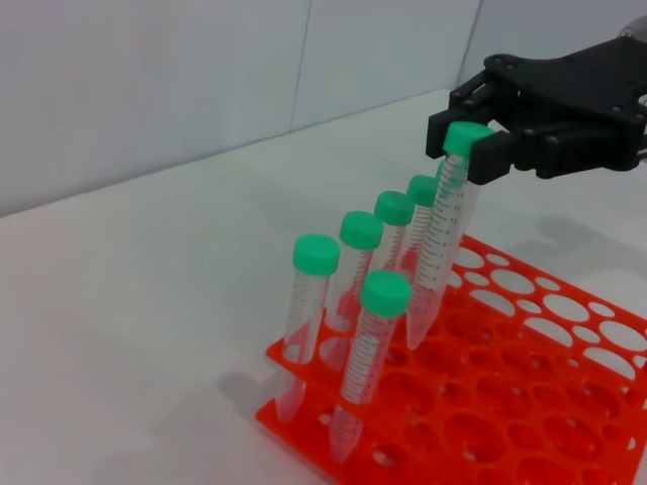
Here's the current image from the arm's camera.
From the viewpoint of this photo, the orange-red test tube rack near column 526, row 403 is twelve inches away.
By my estimate, point column 418, row 220 is fourteen inches from the camera.
Of point column 485, row 265 and point column 542, row 222, the one nearer the lens is point column 485, row 265.
In this image, the depth of point column 563, row 304 is roughly nineteen inches.
In camera coordinates, point column 76, row 306 has a depth of fifteen inches.
A straight line from point column 418, row 220 to point column 563, row 304 would be eight inches long.
